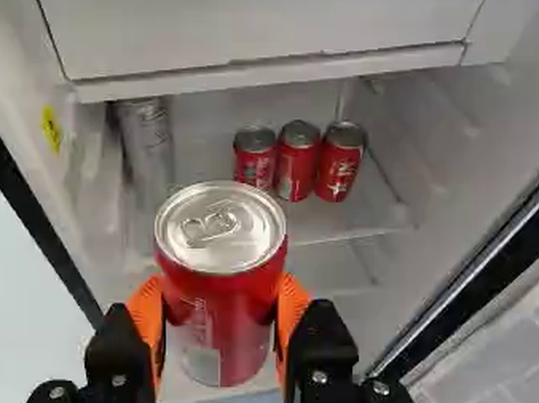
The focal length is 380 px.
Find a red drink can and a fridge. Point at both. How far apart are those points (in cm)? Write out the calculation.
Red drink can: at (222, 231), depth ≈ 12.8 cm
Fridge: at (512, 34), depth ≈ 32.2 cm
Difference across the image ≈ 29.9 cm
Depth difference = 32.2 - 12.8 = 19.4 cm
Straight-line distance = √(difference across the image² + depth difference²) = √(29.9² + 19.4²) = 35.6 cm
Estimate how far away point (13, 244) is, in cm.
100.3
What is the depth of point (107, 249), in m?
0.403
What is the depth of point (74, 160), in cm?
32.4
